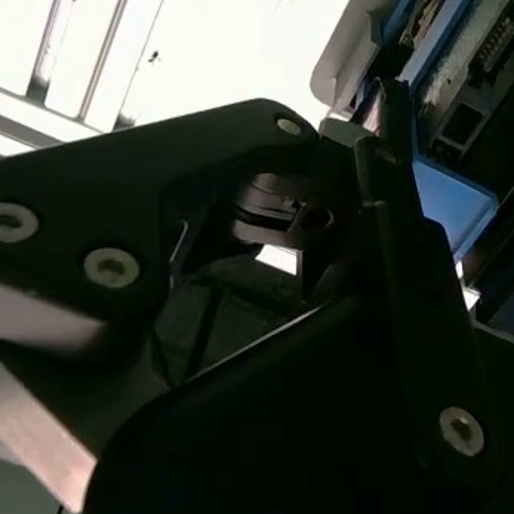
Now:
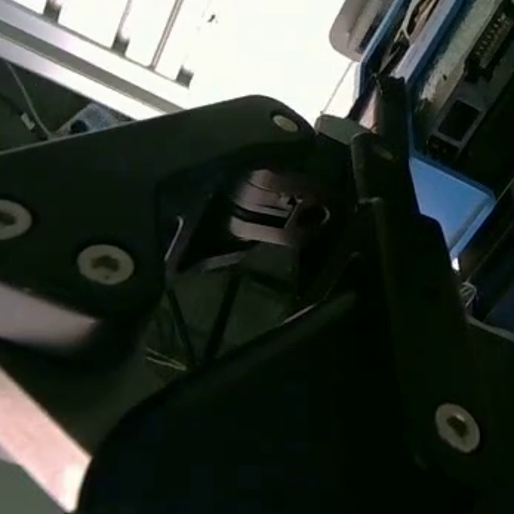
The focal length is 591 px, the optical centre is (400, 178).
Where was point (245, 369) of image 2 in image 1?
on the gripper
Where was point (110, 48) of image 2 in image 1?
[23, 96]
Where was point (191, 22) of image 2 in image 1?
[127, 62]
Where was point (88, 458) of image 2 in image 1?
on the gripper
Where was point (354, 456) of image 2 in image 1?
on the gripper
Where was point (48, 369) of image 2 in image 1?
on the gripper
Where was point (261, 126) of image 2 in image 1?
on the gripper
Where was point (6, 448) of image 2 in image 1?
on the gripper
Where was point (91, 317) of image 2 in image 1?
on the gripper
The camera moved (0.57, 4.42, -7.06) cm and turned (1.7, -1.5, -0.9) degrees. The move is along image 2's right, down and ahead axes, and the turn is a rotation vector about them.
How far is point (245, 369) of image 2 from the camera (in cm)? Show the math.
In image 1: it moves with the camera, so can't triangulate
Estimated depth ≈ 6.8 cm
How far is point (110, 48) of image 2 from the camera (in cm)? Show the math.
In image 1: (23, 96)
Lens distortion: too large to triangulate
Estimated depth ≈ 34.6 cm
